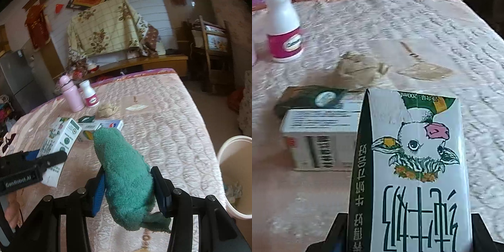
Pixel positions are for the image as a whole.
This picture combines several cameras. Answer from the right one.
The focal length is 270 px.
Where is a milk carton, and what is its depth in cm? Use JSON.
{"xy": [413, 215], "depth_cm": 9.6}
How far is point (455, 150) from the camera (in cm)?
11.2
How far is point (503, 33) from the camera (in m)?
1.282
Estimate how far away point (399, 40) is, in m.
0.394
